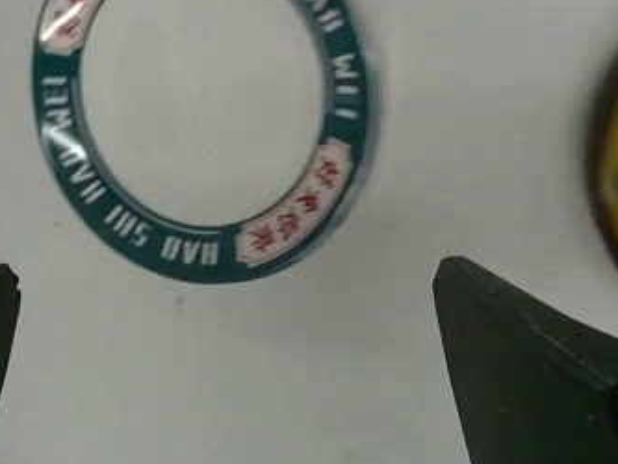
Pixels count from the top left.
<question>Please tell me the depth of the surface at (x=550, y=75) as seen from the camera. Answer in cm. Number only.</question>
<answer>30.4</answer>
<question>What's the depth of the surface at (x=433, y=108) in this frame in cm? Number only.</question>
<answer>32.3</answer>
<question>is the camera less than 20 cm away from the surface at (x=158, y=353)
(yes/no)</question>
<answer>No.</answer>
<question>Can you tell how far the surface at (x=110, y=247) is from the camera in cm? Number only.</question>
<answer>36.8</answer>
<question>How far is the surface at (x=208, y=416) to the surface at (x=433, y=390) in cm? Number only.</question>
<answer>12.8</answer>
<question>How far does the surface at (x=208, y=416) lie from the point of view of this shot in cm? Number only.</question>
<answer>41.1</answer>
<question>depth from camera for the surface at (x=132, y=218)
Answer in cm. Number only.</question>
<answer>36.9</answer>
